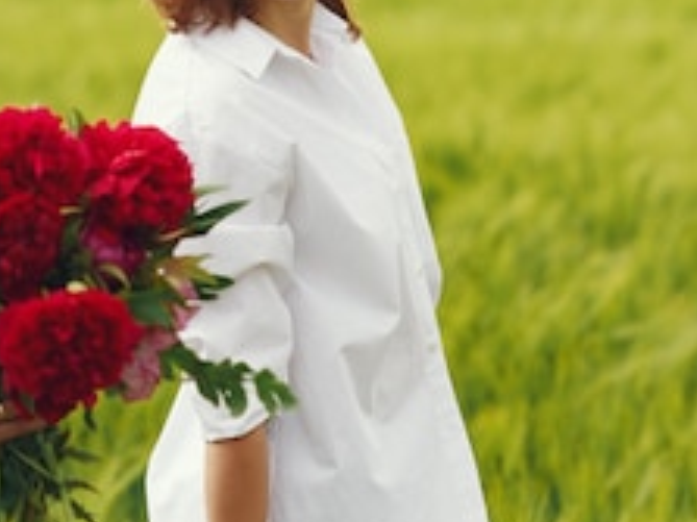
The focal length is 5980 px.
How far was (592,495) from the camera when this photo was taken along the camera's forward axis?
9846mm

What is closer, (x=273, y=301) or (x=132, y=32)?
(x=273, y=301)

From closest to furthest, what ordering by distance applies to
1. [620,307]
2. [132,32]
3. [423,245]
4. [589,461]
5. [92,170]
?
[92,170]
[423,245]
[589,461]
[620,307]
[132,32]

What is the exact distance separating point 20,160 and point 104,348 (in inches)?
8.4

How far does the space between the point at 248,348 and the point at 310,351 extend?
0.19 meters

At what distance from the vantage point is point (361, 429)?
5.57 meters

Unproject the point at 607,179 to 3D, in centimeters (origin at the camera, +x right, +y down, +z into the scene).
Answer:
(63, -20, 1464)

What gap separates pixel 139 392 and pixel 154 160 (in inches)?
7.6

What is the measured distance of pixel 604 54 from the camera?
21.6 meters

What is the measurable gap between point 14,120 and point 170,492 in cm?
106

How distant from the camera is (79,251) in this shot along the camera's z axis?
4782 mm

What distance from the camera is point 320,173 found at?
5.51 meters

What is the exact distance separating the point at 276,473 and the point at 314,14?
51 cm

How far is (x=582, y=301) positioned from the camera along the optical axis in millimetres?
12009

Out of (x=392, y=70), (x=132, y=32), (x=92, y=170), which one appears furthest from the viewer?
(x=132, y=32)

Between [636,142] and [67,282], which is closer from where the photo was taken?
[67,282]

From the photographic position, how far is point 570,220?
13.9 m

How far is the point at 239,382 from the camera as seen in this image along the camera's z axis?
500cm

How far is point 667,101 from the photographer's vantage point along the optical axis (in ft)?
59.7

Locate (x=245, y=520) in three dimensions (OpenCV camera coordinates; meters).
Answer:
(-0.09, 0.23, 5.37)

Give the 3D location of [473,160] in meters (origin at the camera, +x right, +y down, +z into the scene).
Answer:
(0.33, -0.26, 15.57)

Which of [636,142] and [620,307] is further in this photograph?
[636,142]

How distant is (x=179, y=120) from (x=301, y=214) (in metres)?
0.15
